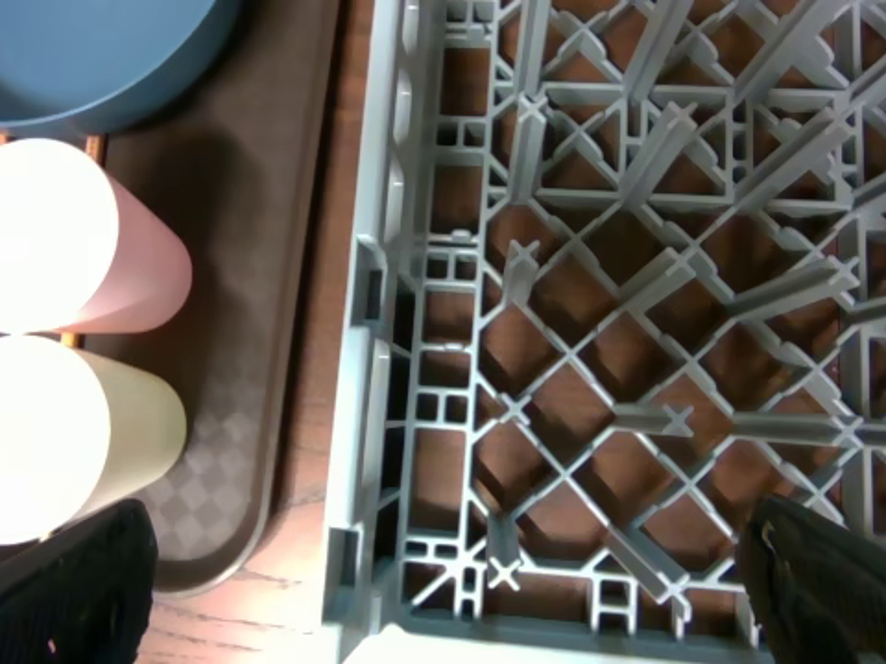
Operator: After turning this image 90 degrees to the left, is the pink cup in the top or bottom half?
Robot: bottom
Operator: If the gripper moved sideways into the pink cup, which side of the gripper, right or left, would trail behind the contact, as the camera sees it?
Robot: right
